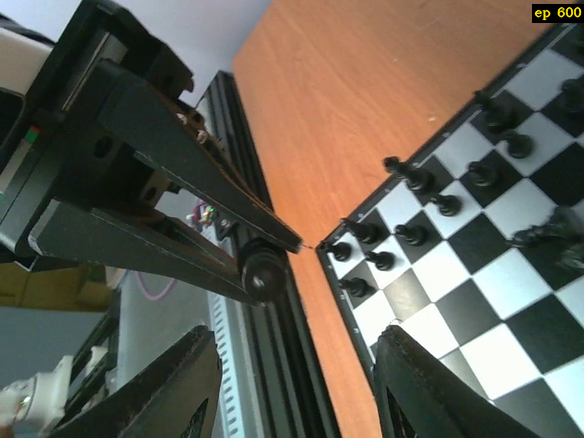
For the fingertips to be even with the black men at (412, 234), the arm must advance 16.2 centimetres.
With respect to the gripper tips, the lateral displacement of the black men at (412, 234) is 8.4 centimetres to the right.
